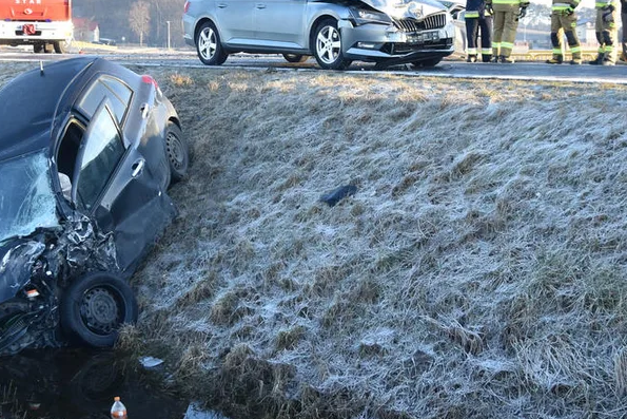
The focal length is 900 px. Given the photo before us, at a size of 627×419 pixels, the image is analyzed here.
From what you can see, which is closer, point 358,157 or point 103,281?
point 103,281

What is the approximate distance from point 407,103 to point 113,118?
3289 mm

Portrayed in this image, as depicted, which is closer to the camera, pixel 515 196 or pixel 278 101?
pixel 515 196

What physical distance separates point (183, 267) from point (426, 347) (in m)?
3.28

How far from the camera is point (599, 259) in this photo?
6553mm

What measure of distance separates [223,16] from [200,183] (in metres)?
4.62

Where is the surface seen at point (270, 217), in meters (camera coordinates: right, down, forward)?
(-0.45, 0.08, 9.35)

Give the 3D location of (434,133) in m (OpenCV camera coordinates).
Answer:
(1.24, -0.78, 9.33)

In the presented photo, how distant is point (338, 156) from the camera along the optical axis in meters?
9.85

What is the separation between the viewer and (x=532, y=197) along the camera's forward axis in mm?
7565

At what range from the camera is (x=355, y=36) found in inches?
504

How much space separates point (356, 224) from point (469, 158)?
1.23 metres

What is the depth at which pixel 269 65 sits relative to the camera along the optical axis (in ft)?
47.7

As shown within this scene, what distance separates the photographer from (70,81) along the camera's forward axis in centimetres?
910

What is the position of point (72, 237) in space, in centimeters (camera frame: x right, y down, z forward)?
(-212, 25, 787)

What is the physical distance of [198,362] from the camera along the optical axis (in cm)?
785

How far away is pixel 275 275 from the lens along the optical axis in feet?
27.6

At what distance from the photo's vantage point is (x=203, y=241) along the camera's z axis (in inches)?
375

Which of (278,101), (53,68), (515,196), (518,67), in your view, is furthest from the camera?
(518,67)

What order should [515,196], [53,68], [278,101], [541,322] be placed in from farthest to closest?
[278,101] > [53,68] > [515,196] > [541,322]

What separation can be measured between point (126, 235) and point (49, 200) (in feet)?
3.91

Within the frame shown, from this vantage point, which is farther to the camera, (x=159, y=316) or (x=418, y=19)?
(x=418, y=19)

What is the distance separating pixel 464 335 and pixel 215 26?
30.9ft
